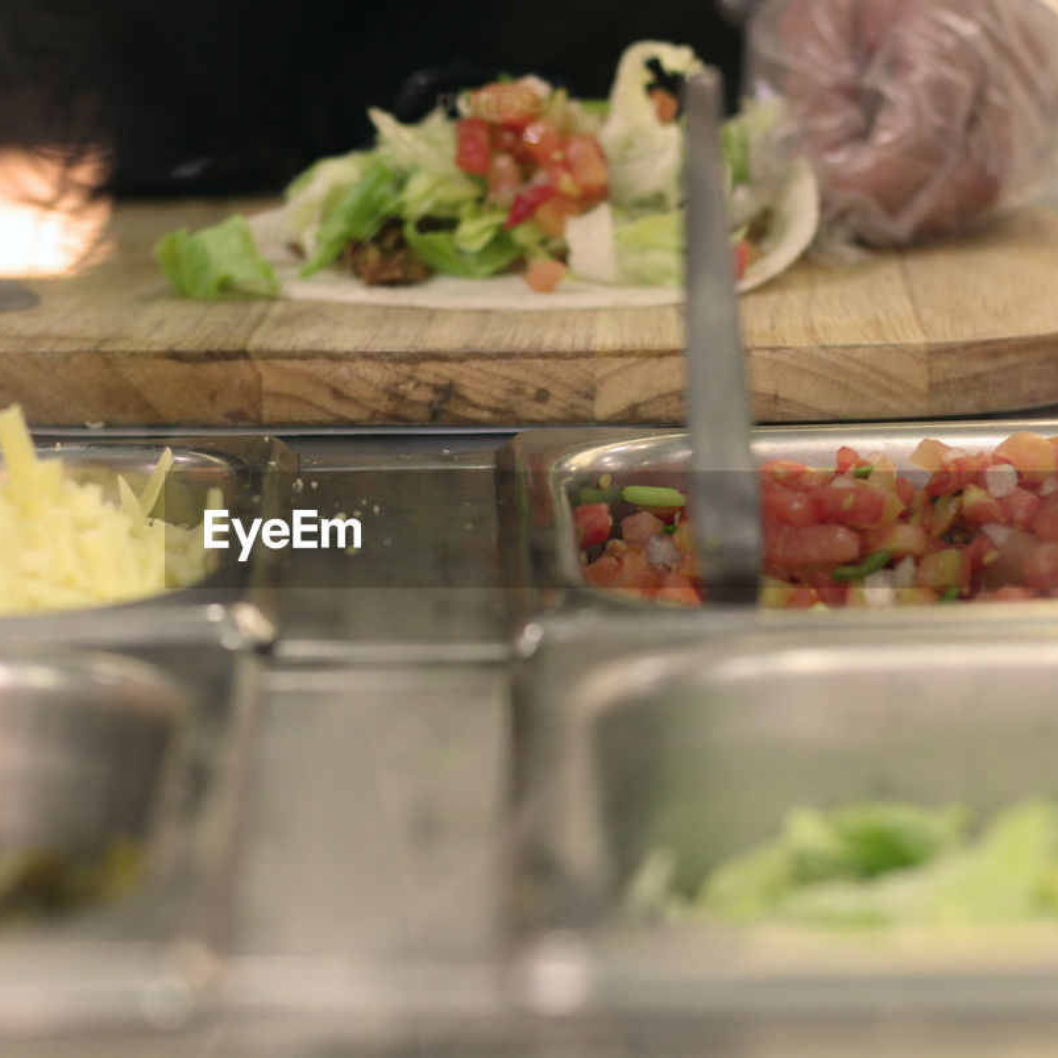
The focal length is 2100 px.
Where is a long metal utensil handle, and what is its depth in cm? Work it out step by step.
Location: (718, 365)
Edges: (698, 77), (734, 598)
Size in pixels = sqrt((734 - 698)**2 + (598 - 77)**2) = 522 px
Physical size ~ 10.5 cm
Distance = focal length * physical size / size in pixels = 2100 * 10.5 / 522 = 42.2 cm
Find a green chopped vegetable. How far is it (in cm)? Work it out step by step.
Location: (216, 262)
Edges: (154, 252), (274, 272)
Size in pixels = sqrt((274 - 154)**2 + (272 - 252)**2) = 122 px
Physical size ~ 3.5 cm
Distance = focal length * physical size / size in pixels = 2100 * 3.5 / 122 = 60.2 cm
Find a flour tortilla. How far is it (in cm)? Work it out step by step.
Location: (515, 290)
Edges: (283, 290), (814, 235)
Size in pixels = sqrt((814 - 283)**2 + (290 - 235)**2) = 534 px
Physical size ~ 15.5 cm
Distance = focal length * physical size / size in pixels = 2100 * 15.5 / 534 = 61.0 cm
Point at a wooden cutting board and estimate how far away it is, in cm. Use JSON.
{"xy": [550, 361], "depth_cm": 53.7}
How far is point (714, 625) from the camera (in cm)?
41.8
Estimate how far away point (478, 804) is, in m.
0.387
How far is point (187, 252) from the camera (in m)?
0.599
